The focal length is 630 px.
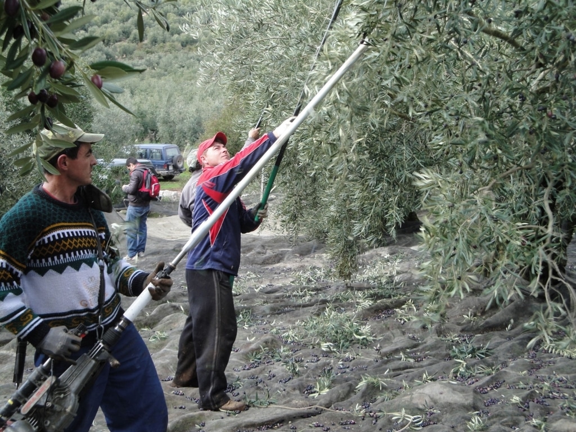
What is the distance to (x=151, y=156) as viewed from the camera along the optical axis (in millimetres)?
31312

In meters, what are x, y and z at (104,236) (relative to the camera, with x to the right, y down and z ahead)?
(-1.01, 0.11, 3.46)

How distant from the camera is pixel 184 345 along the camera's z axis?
530cm

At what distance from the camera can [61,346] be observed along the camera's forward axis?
2.89 m

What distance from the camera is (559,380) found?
516 cm

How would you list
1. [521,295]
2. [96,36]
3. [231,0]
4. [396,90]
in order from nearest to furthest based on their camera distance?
[96,36], [521,295], [396,90], [231,0]

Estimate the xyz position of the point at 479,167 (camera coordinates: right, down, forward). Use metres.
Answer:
(0.92, -0.23, 3.01)

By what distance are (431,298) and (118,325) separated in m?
1.57

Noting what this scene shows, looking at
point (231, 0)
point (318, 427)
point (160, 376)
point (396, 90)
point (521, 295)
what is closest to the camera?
point (521, 295)

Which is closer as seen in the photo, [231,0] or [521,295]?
[521,295]

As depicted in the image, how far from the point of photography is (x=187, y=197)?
18.3 ft

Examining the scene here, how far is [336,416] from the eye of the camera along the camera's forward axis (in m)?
4.80

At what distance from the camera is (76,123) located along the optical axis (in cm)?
1714

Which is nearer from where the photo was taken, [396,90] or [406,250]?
[396,90]

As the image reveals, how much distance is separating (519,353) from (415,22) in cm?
411

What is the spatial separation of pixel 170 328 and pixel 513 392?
4237mm

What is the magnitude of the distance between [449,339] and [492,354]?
537 millimetres

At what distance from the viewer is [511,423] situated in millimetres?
4383

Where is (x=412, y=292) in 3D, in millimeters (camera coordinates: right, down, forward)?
(1697, 1046, 8562)

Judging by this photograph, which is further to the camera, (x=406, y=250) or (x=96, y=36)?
(x=406, y=250)

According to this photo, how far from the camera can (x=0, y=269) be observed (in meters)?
2.94

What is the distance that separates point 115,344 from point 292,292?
6.17 m

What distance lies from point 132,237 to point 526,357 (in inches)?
161
